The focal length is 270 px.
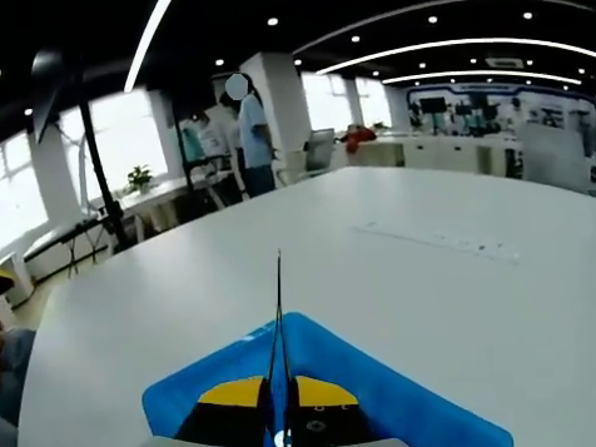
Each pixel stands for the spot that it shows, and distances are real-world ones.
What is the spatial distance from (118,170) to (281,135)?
8.777ft

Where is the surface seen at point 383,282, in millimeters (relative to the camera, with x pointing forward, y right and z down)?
(286, 99, 65)

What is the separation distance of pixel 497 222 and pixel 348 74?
6.241 m

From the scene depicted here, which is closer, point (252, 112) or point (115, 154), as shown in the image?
point (252, 112)

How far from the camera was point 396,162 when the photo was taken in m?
2.762

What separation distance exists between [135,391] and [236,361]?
0.122 meters

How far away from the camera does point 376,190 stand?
0.679 m

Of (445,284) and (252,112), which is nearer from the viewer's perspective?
(445,284)

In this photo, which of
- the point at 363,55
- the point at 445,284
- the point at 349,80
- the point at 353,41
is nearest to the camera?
the point at 445,284

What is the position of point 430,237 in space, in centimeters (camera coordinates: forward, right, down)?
(37.3, 20.5, 1.7)

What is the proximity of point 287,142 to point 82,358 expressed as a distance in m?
4.093

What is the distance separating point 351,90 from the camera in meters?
5.584

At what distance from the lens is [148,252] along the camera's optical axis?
54.1 centimetres

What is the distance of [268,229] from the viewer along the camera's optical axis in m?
0.527

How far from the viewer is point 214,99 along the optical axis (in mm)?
1554

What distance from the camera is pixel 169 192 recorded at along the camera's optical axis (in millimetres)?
1848

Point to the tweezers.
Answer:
(278, 297)

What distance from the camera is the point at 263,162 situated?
2087 millimetres

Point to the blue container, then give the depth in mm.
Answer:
[398, 410], 109 mm
